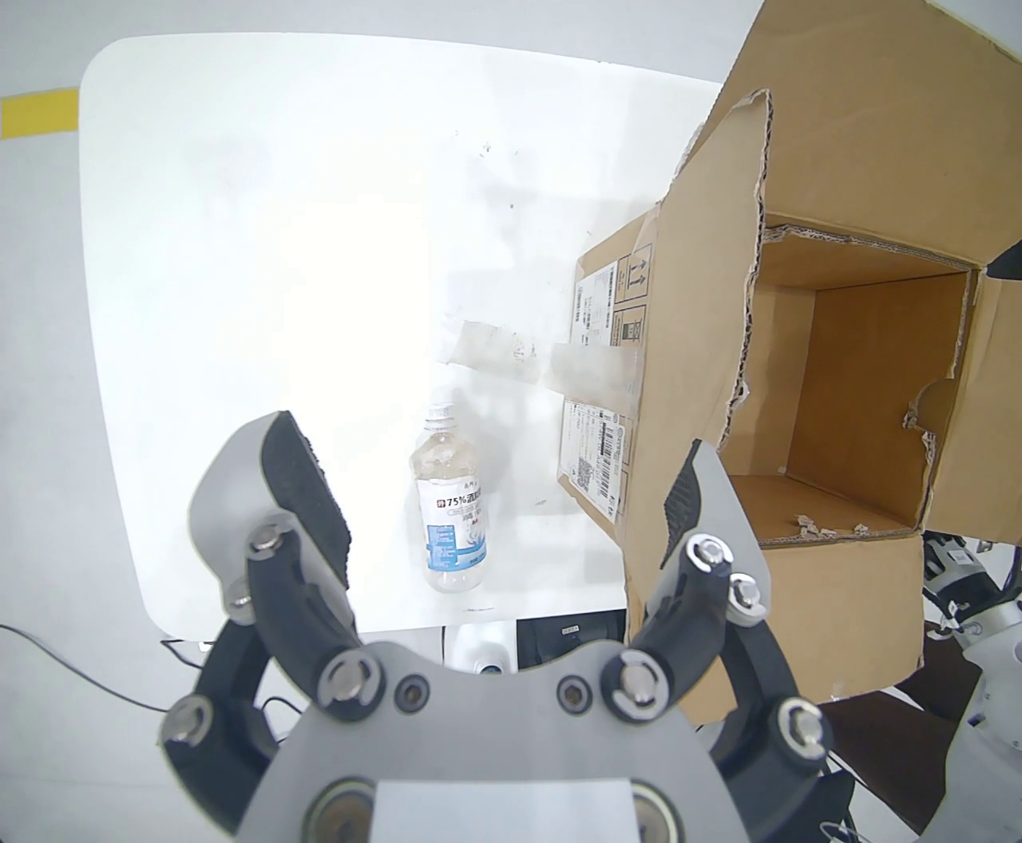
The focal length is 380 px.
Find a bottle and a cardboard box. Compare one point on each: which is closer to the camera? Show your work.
Bottle: at (445, 464), depth ≈ 34.8 cm
Cardboard box: at (814, 311), depth ≈ 43.2 cm
Compare the depths: 34.8 < 43.2
Closer: bottle
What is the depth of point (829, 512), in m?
0.349
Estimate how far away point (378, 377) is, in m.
0.377
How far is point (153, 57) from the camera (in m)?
0.290
